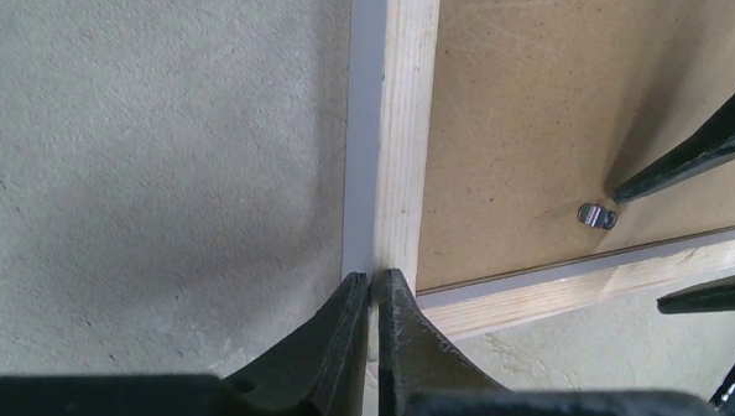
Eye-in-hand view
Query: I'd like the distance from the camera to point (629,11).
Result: 17.3 centimeters
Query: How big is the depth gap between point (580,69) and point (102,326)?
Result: 3.1 centimeters
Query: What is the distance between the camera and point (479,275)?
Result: 18.3 centimeters
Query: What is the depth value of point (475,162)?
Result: 16.7 centimeters
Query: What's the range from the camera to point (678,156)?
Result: 15.8 centimeters
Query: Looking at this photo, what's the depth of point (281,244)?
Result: 15.6 centimeters
